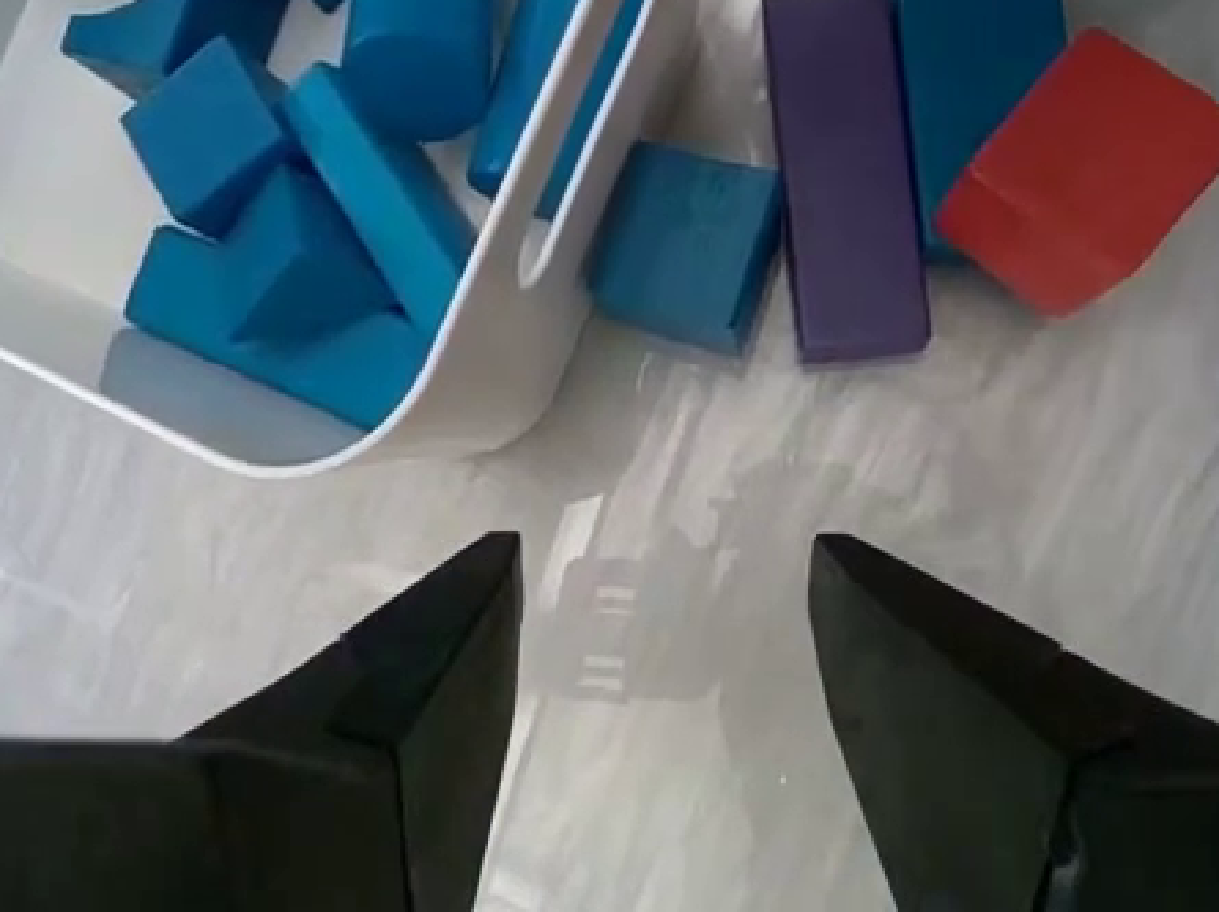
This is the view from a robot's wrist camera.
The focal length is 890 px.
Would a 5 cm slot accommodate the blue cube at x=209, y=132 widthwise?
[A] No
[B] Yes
[B]
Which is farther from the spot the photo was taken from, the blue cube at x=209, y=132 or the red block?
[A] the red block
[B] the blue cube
[B]
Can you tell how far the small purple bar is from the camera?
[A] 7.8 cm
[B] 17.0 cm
[B]
